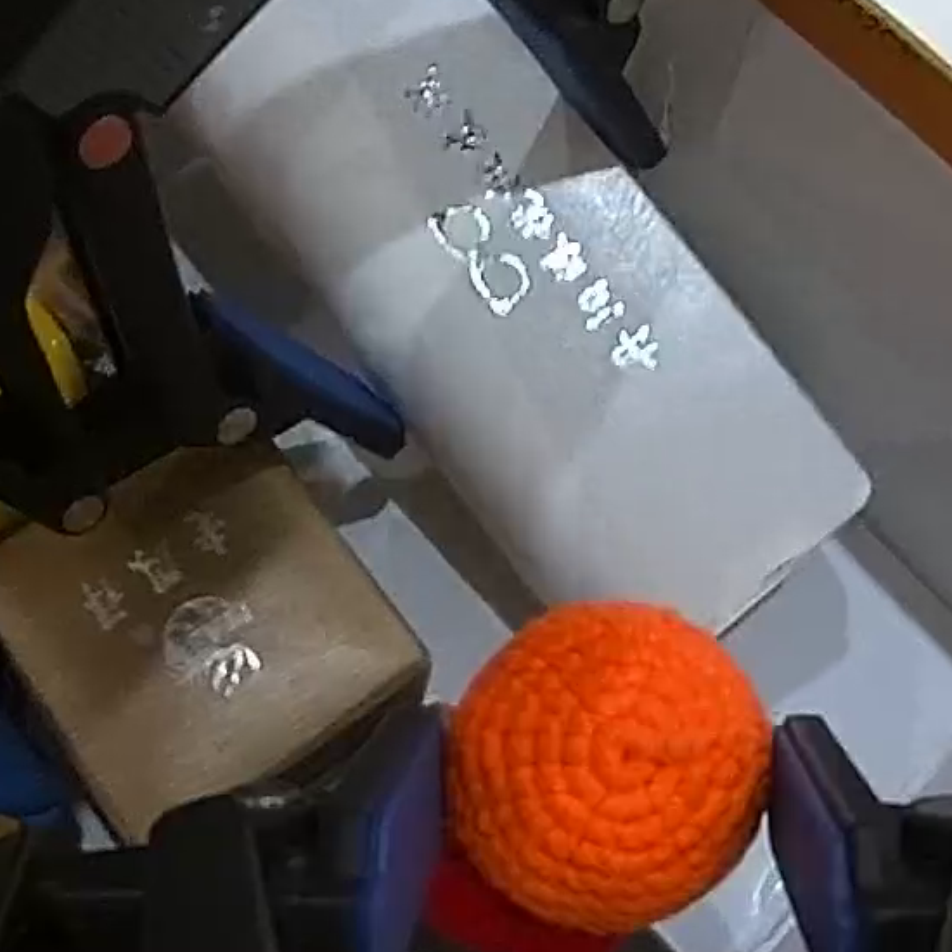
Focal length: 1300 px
width (the orange crocheted ball) - 3.4 cm
viewer distance to the orange crocheted ball - 12.5 cm
